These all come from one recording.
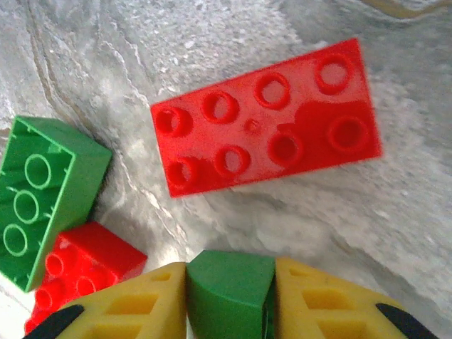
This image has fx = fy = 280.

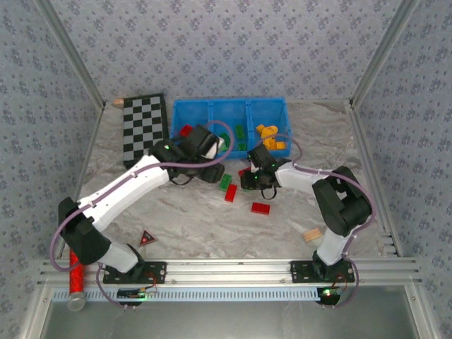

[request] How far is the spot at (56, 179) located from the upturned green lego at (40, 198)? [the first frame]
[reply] 1.1 cm
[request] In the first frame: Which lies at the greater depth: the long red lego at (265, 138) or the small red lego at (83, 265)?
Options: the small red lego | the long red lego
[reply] the small red lego
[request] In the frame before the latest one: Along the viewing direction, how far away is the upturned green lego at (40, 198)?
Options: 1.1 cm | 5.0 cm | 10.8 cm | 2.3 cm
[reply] 10.8 cm
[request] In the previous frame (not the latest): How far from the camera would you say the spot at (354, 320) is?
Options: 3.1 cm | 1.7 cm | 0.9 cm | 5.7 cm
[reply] 5.7 cm
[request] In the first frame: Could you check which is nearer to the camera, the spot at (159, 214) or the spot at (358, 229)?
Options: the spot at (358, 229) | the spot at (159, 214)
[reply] the spot at (358, 229)
